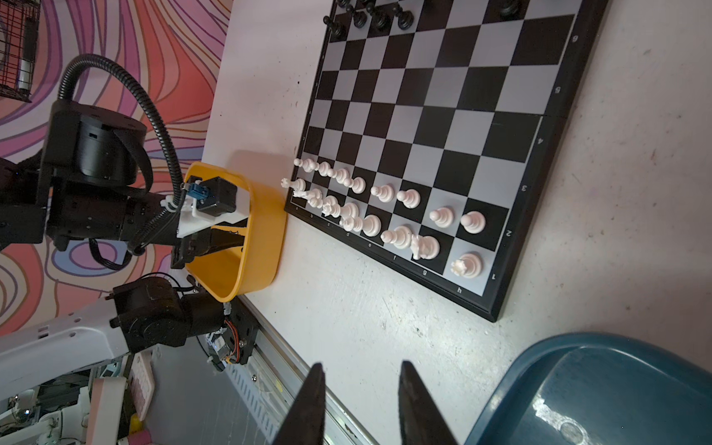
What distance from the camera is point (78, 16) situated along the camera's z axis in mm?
480

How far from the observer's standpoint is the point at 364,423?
0.968ft

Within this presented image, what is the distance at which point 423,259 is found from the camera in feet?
0.80

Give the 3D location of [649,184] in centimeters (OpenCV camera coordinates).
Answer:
(18.0, -2.2, 17.0)

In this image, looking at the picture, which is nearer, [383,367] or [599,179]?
[599,179]

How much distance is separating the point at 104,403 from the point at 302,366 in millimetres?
642

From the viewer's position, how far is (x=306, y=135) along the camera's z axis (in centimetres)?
36.3

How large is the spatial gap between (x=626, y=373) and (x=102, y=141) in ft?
1.47

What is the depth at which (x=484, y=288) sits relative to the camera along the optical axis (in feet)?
0.69

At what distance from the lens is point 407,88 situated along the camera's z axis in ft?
0.88

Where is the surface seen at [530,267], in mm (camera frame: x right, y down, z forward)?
(129, 31, 207)

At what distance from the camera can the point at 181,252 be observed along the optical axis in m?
0.33

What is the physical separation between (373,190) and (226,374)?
1.366ft

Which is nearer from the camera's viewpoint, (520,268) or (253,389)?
(520,268)

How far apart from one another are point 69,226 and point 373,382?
0.34 metres

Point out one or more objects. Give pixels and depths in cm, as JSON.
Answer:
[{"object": "teal tray", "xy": [531, 358], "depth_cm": 14.8}]

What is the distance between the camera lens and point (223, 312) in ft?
1.54

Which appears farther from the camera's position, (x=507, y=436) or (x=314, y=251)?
(x=314, y=251)
